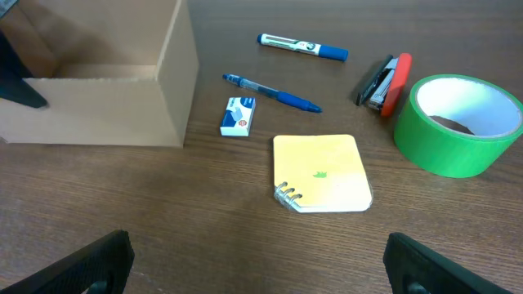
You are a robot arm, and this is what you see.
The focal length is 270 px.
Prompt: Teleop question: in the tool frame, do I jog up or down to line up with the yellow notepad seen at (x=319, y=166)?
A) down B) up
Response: A

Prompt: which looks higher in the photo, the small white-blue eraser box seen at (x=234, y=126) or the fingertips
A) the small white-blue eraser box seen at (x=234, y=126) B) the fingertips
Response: A

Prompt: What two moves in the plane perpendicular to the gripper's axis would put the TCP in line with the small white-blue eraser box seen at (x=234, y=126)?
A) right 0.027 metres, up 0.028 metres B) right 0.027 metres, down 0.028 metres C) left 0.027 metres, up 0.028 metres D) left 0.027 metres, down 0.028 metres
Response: D

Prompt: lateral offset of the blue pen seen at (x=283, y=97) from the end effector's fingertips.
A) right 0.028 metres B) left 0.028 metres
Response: A

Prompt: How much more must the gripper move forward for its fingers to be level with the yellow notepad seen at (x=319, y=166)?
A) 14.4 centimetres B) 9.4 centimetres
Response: A

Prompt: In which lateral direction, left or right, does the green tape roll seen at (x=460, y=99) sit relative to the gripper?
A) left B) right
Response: B

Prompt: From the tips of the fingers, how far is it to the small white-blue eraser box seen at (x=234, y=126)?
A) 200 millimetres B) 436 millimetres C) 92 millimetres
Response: A

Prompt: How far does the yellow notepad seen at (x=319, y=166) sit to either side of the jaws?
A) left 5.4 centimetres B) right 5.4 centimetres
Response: B

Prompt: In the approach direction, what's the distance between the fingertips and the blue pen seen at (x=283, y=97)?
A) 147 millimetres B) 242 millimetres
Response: B

